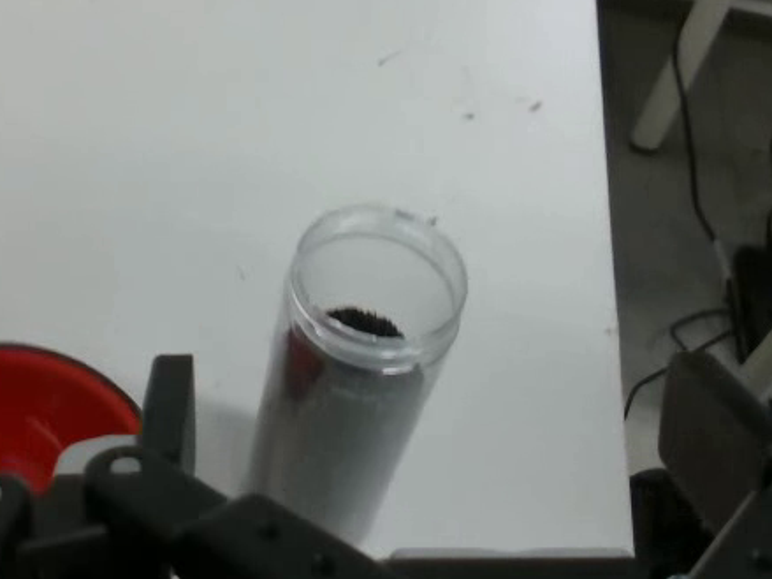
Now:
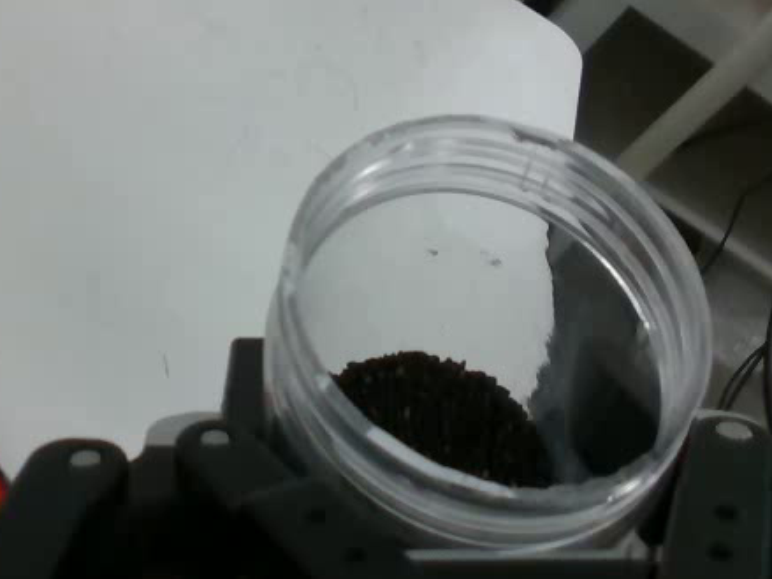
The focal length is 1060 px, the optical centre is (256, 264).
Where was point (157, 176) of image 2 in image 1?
[197, 127]
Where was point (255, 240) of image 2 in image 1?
[298, 152]
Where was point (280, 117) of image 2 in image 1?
[297, 44]
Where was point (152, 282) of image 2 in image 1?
[213, 212]
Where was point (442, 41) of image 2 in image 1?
out of view
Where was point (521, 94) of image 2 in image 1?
out of view
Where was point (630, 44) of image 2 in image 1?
out of view
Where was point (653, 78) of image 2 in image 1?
out of view
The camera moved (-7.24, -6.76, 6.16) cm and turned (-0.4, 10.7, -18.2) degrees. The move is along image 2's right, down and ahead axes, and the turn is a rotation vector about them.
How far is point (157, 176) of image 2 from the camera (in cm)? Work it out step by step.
In image 1: (197, 127)
Lens distortion: small
With the camera's turn undone = (197, 127) rotated by (0.4, -10.7, 18.2) degrees = (46, 73)
Shift in x = 46 − 157 = -111 px
Pixels from centre = 46 − 256 = -210 px
Depth = (focal length × move right − pixels from centre × move ahead) ÷ shift = (1060 × (-7.24) − (-210) × 6.16) ÷ (-111) = (-7674.4 − (-1293.6)) ÷ (-111) = -6380.8 ÷ (-111) = 57.5 cm
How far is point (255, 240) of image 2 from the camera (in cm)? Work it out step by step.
In image 1: (298, 152)
Lens distortion: small
With the camera's turn undone = (298, 152) rotated by (0.4, -10.7, 18.2) degrees = (137, 131)
Shift in x = 137 − 255 = -118 px
Pixels from centre = 137 − 256 = -119 px
Depth = (focal length × move right − pixels from centre × move ahead) ÷ shift = (1060 × (-7.24) − (-119) × 6.16) ÷ (-118) = (-7674.4 − (-733.04)) ÷ (-118) = -6941.36 ÷ (-118) = 58.8 cm
